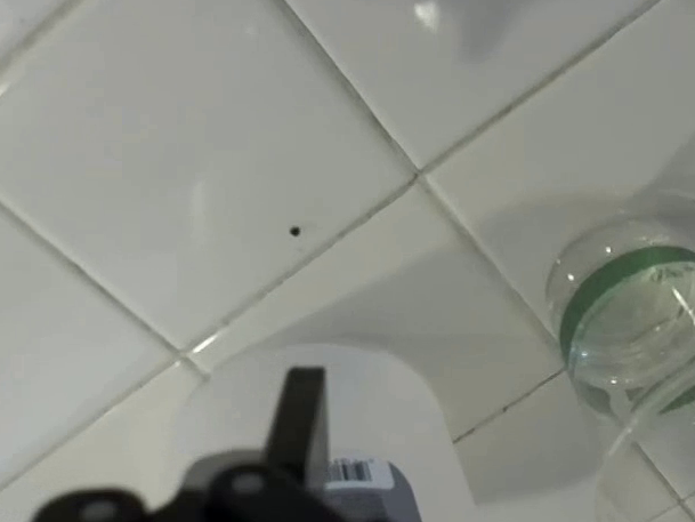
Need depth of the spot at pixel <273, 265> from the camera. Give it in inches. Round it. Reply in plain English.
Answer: Close to 12 inches.
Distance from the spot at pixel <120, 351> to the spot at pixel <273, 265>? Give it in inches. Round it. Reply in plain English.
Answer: Around 3 inches.
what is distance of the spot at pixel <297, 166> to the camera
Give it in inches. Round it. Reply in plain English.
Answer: It's 11 inches away.
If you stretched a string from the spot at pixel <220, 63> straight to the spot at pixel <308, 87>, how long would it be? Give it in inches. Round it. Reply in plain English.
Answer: Looks like 1 inch.
